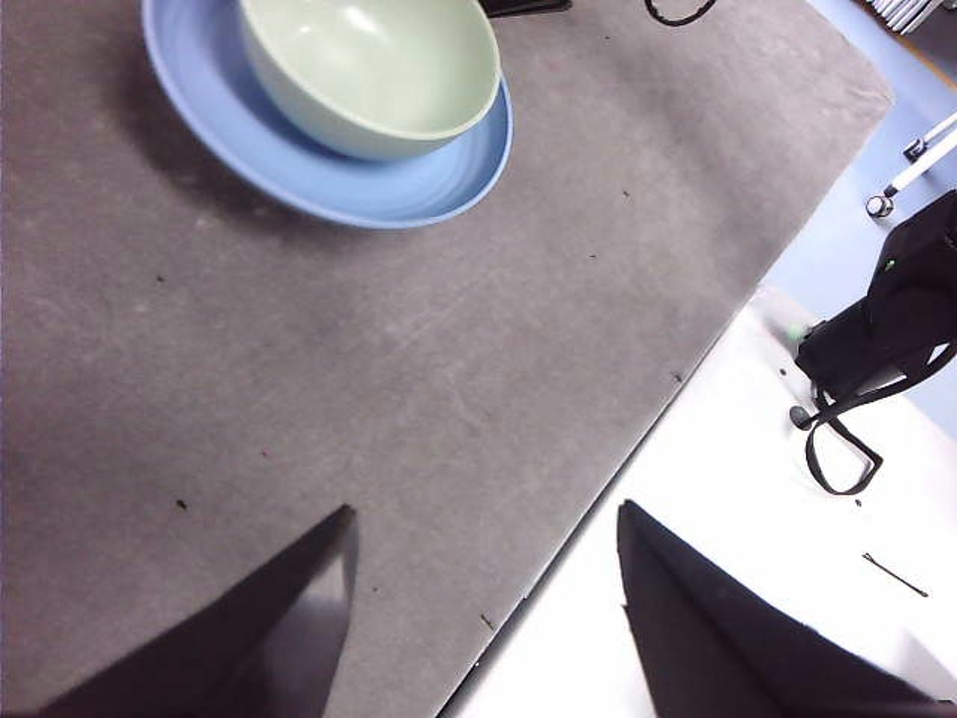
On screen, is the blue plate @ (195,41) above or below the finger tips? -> Above
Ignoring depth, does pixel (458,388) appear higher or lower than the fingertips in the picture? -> Higher
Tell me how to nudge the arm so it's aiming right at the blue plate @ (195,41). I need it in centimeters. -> left by 16.8, then up by 10.5
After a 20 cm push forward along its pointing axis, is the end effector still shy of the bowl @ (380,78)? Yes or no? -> Yes
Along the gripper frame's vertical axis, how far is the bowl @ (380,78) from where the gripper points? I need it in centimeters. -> up by 8.8
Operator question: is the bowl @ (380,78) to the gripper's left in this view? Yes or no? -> Yes
